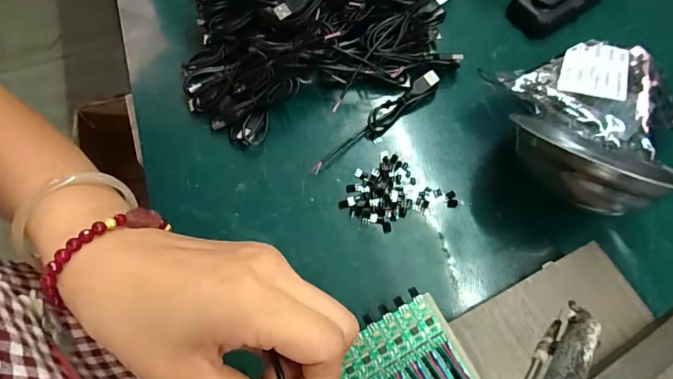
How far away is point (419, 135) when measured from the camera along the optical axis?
373 mm

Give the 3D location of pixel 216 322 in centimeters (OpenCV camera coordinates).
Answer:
(-4.5, 5.0, 15.7)

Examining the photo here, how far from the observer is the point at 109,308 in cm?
16.8

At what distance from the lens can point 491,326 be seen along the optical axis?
0.911ft

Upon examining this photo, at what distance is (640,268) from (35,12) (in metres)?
1.722

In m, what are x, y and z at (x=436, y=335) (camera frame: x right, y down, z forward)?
(0.065, 0.095, 0.271)

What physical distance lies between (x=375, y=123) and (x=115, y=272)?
0.250 meters

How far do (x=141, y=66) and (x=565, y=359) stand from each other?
0.401m

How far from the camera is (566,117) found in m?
0.334

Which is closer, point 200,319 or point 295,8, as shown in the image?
point 200,319

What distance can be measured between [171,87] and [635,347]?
0.408 metres

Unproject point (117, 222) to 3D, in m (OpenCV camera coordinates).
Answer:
(-0.104, 0.016, 0.197)

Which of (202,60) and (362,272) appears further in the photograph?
(202,60)

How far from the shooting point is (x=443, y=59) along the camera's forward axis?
387mm

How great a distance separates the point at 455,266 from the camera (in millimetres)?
326

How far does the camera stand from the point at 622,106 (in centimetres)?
33.3

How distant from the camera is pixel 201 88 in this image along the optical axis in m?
0.365

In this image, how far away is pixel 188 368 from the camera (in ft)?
0.536

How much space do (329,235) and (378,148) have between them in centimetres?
9.0

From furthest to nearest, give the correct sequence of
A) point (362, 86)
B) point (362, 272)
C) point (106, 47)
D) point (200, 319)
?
point (106, 47) → point (362, 86) → point (362, 272) → point (200, 319)

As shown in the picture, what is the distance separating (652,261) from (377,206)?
0.225 meters

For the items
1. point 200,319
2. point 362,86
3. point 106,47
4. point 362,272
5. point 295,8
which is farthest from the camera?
point 106,47

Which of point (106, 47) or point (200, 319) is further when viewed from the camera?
point (106, 47)
